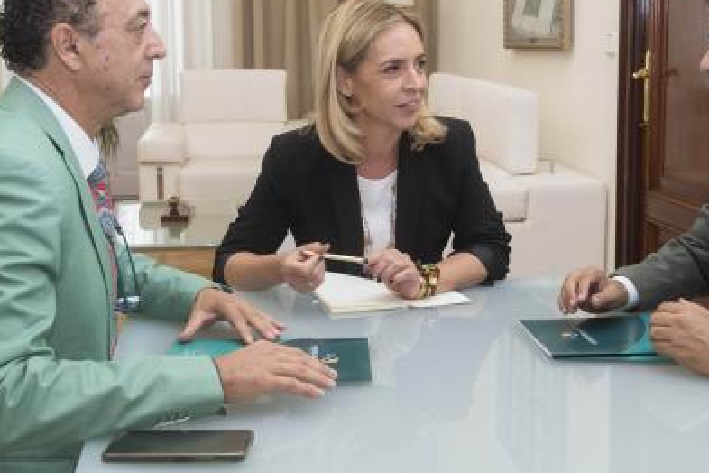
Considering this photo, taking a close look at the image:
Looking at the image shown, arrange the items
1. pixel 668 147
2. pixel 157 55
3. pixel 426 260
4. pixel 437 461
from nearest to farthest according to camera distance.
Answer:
pixel 437 461
pixel 157 55
pixel 426 260
pixel 668 147

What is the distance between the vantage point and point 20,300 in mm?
1247

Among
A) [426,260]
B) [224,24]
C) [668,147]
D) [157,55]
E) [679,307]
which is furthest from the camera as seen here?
[224,24]

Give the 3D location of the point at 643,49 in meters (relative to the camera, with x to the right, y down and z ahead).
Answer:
(1.16, -0.75, 4.06)

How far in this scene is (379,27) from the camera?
7.50 ft

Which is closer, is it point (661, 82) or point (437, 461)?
point (437, 461)

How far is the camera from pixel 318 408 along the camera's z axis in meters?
1.33

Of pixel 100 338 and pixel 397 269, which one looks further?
pixel 397 269

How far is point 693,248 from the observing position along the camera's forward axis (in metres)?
1.96

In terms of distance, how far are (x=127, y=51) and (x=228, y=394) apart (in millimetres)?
607

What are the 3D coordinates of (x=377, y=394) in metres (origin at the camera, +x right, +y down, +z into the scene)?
(0.03, 0.21, 1.38)

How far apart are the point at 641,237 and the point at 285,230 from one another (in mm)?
2264

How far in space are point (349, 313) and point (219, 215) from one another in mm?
2822

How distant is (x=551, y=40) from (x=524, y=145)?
2.84 ft

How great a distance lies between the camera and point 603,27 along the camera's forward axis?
4.35m

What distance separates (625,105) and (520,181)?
53 cm

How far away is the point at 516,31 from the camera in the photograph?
543cm

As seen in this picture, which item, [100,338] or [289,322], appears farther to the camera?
[289,322]

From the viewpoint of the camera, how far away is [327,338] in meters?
1.64

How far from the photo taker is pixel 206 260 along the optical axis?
5570 mm

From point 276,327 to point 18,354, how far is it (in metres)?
0.53

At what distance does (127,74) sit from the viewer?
1.62 meters

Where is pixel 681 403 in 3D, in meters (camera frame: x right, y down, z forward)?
(0.42, 0.21, 1.31)
